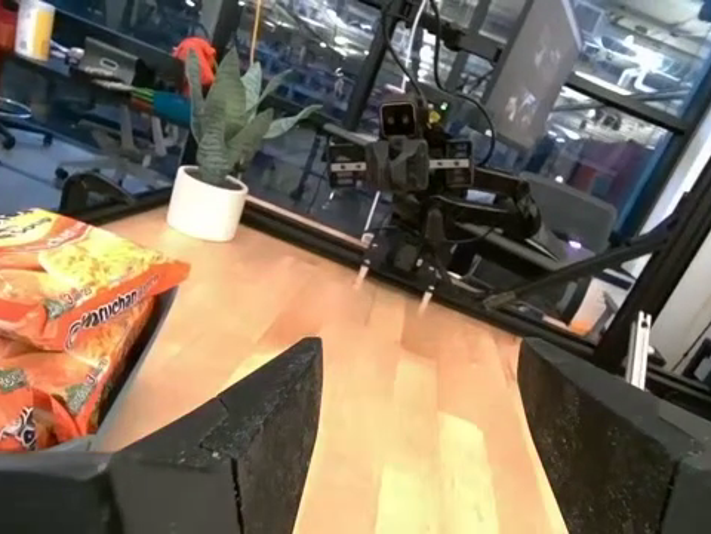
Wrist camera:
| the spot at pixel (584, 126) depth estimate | 3.410 m |
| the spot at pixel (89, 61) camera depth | 2.109 m |
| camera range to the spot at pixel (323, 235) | 0.815 m |
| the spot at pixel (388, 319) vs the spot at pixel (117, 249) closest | The spot at pixel (117, 249) |
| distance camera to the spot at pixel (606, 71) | 3.290 m |
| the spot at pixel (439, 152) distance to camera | 0.596 m |
